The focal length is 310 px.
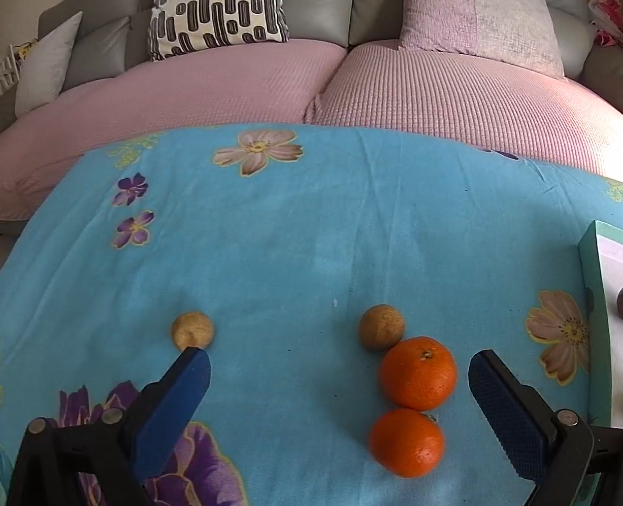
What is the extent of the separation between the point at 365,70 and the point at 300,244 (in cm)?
40.2

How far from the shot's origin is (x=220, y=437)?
138 millimetres

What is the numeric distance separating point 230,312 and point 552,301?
22.1cm

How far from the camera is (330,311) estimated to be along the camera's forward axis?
184 mm

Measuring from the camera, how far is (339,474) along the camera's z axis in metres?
0.123

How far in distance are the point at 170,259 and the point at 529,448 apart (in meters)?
0.234

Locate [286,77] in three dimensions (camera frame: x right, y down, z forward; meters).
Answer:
(-0.047, -0.297, 0.469)

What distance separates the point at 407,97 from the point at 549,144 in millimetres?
206

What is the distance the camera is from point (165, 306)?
0.631 feet

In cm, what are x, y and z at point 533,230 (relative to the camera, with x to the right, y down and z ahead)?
(18.2, -1.9, 20.9)

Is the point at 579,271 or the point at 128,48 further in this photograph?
the point at 128,48

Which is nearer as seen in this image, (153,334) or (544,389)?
(544,389)

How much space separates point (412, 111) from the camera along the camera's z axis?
0.353 m

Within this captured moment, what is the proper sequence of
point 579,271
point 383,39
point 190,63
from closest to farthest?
point 579,271 → point 190,63 → point 383,39

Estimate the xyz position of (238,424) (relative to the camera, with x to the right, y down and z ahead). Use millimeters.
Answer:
(-40, 89, 143)

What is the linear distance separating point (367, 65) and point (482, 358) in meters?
0.541

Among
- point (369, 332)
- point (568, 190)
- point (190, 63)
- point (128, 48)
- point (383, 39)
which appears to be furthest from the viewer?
point (128, 48)

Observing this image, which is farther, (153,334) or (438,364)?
(153,334)

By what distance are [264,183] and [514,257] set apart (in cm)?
21.0

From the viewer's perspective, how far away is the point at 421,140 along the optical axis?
0.287 meters

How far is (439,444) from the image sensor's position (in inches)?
4.28

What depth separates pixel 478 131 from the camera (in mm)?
323

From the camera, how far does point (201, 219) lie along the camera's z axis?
0.239m
